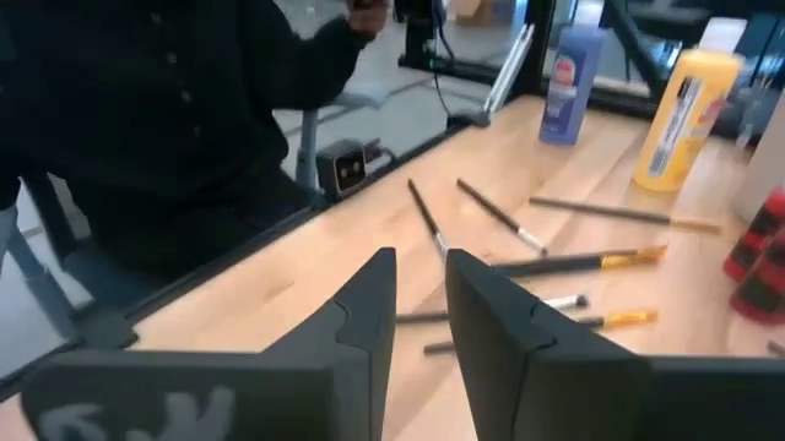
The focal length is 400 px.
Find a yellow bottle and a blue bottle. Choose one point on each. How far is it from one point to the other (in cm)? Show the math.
Yellow bottle: at (707, 69), depth: about 34.9 cm
Blue bottle: at (577, 61), depth: about 46.0 cm
Difference across the image: about 8.1 cm
Depth difference = 46.0 - 34.9 = 11.1 cm
Distance = sqrt(difference across the image^2 + depth difference^2) = sqrt(8.1^2 + 11.1^2) = 13.7 cm
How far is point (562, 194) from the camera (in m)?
0.426
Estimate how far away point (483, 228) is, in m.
0.380
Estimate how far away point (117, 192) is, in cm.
63.8
